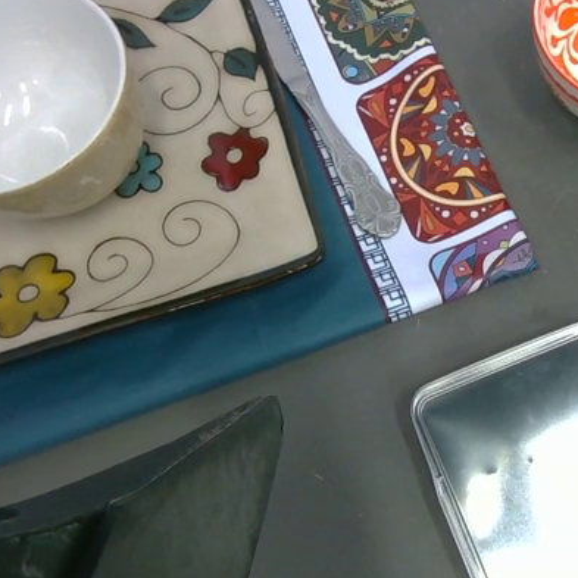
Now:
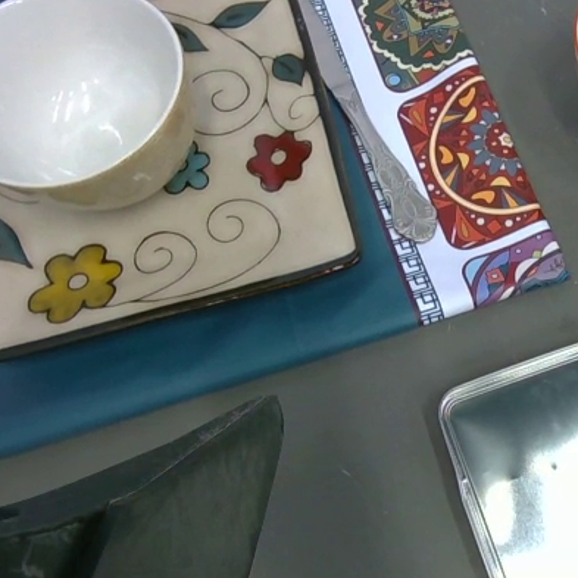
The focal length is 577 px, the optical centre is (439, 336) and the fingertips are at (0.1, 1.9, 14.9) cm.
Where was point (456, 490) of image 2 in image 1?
[432, 489]
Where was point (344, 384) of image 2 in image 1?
[312, 386]
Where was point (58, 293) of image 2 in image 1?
[7, 306]
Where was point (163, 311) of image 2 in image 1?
[121, 319]
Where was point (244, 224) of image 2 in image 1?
[202, 226]
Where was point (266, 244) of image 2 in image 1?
[226, 246]
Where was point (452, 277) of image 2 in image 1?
[418, 271]
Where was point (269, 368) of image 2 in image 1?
[235, 374]
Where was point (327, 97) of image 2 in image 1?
[282, 92]
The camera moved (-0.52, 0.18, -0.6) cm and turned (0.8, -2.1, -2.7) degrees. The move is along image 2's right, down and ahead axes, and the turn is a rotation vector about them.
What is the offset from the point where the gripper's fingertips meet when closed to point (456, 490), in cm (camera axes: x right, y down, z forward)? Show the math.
Match in image 1: (432, 489)
Lens distortion: small
Corrected for the turn = (432, 489) rotated by (-0.8, 2.1, 2.7) degrees = (446, 498)
Shift in x = 446 - 456 = -10 px
Pixels from centre = 446 - 439 = 7 px
Depth = (focal length * move right - pixels from centre * move ahead) / shift = (577 * (-0.52) - 7 * (-0.6)) / (-10) = (-300.04 - (-4.2)) / (-10) = -295.84 / (-10) = 29.6 cm
Right of the camera = (x - centre x) * depth / focal length = (456 - 439) * 29.6 / 577 = 0.9 cm
Down from the camera = (y - centre y) * depth / focal length = (490 - 336) * 29.6 / 577 = 7.9 cm
Offset = (right, down, depth) - fingertips = (0.9, 7.9, 29.6) - (0.1, 1.9, 14.9) = (0.8, 6.0, 14.7) cm
If I closed now, would that point be between the fingertips? no
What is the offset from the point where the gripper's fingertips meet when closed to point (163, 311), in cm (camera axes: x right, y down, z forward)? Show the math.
Match in image 1: (121, 319)
Lens distortion: small, but the point shifts too little to triangulate reliably
Depth ≈ 30.0 cm
Right of the camera = (x - centre x) * depth / focal length = (163 - 439) * 30.0 / 577 = -14.4 cm
Down from the camera = (y - centre y) * depth / focal length = (311 - 336) * 30.0 / 577 = -1.3 cm
Offset = (right, down, depth) - fingertips = (-14.4, -1.3, 30.0) - (0.1, 1.9, 14.9) = (-14.5, -3.2, 15.1) cm
If I closed now, would that point be between the fingertips? no
